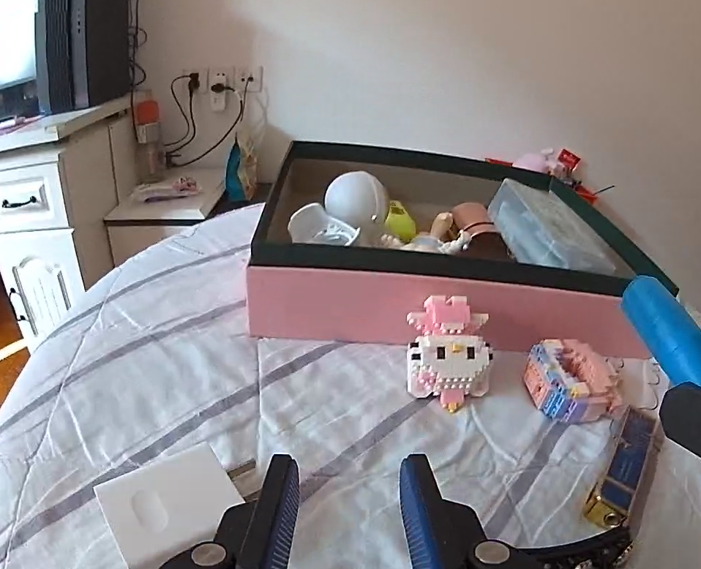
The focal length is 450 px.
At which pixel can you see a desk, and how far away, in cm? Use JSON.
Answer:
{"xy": [12, 157], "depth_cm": 82.3}

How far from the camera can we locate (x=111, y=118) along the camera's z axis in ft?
3.507

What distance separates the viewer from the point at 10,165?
2.700 feet

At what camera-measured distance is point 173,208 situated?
3.696 ft

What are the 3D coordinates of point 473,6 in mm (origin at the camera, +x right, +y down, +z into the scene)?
(375, -881, 1177)

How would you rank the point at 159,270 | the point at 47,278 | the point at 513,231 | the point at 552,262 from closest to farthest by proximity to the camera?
1. the point at 552,262
2. the point at 513,231
3. the point at 159,270
4. the point at 47,278

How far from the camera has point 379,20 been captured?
3.955 feet

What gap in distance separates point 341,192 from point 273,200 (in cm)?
4.6

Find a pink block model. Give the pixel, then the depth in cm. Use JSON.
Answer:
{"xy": [571, 380], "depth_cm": 21.4}

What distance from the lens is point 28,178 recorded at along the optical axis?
84.6 cm

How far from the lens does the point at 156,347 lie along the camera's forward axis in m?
0.232

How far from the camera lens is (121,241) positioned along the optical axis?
1122 mm

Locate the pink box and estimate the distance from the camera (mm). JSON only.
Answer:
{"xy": [331, 306], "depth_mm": 248}

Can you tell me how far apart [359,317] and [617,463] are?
158mm

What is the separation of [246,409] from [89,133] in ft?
3.530

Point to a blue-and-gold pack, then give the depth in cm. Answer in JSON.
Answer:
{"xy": [623, 472], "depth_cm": 17.1}

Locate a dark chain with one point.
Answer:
(597, 545)

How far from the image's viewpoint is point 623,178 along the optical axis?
4.711 ft

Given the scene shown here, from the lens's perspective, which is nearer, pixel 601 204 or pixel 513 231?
pixel 513 231

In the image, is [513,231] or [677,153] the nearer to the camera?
[513,231]

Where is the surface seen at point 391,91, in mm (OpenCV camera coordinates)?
(126, -610, 1317)

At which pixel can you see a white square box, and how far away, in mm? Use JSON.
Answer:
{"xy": [165, 512], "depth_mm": 128}

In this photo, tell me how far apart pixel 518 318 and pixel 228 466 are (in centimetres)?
18.1
